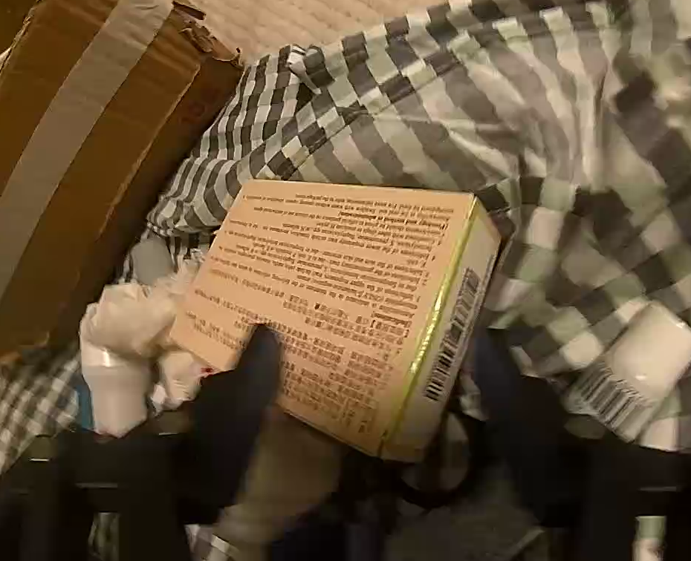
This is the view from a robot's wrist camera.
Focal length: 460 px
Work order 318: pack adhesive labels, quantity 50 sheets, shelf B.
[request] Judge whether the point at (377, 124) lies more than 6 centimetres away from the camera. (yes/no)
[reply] yes
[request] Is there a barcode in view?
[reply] Yes, a barcode can be seen.
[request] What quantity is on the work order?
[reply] 50 sheets
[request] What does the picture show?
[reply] A dark gripper reaches toward a small box covered in printed text, with checkered fabric, a taped brown box and white bottles around it.
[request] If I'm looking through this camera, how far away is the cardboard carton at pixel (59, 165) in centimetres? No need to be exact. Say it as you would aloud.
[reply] twenty-one centimetres
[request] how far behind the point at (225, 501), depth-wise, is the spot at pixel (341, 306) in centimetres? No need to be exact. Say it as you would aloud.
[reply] five centimetres
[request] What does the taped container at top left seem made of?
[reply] Corrugated cardboard
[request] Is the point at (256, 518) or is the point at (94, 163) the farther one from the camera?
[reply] the point at (94, 163)
